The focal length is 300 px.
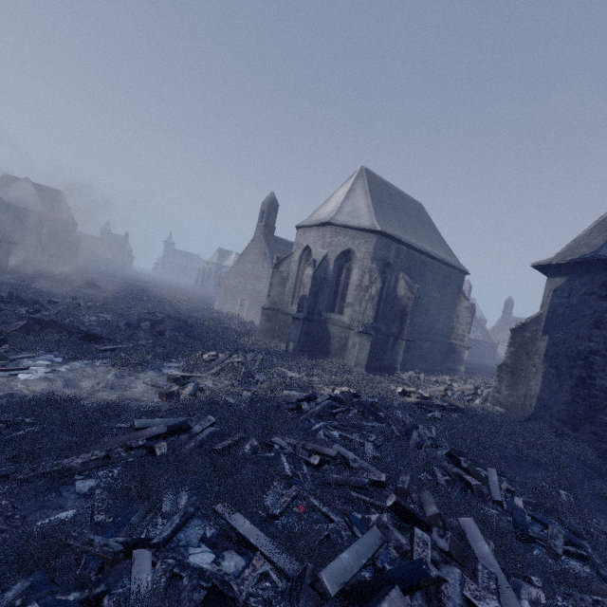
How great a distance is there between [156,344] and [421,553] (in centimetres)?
1159

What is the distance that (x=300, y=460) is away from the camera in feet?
19.6

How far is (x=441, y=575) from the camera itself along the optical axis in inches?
135

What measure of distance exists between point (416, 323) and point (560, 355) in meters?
7.74

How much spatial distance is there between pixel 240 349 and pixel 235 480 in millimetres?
9417

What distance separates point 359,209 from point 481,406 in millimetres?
11735

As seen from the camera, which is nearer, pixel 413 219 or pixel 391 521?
pixel 391 521

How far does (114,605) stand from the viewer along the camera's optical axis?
2631 millimetres

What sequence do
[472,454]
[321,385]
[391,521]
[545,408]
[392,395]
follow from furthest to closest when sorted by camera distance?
[545,408]
[392,395]
[321,385]
[472,454]
[391,521]

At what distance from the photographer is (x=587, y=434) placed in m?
10.8

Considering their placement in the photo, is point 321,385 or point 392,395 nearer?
point 321,385

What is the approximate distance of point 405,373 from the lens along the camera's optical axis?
53.7ft

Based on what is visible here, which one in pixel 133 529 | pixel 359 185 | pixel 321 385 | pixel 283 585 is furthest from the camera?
pixel 359 185

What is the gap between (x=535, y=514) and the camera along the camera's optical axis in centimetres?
590

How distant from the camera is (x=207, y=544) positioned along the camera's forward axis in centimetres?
380

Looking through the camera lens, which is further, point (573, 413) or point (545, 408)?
point (545, 408)

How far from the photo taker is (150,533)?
3742 millimetres

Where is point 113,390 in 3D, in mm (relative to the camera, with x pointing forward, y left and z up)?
(7656, 4797, -2189)

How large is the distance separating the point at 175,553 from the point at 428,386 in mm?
13215

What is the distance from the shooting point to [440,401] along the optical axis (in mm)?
11805

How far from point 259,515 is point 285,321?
13.9 m

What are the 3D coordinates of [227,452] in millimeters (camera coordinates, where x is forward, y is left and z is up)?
(5188, 1305, -2553)

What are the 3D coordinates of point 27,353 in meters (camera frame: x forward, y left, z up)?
(8.56, 7.77, -1.40)
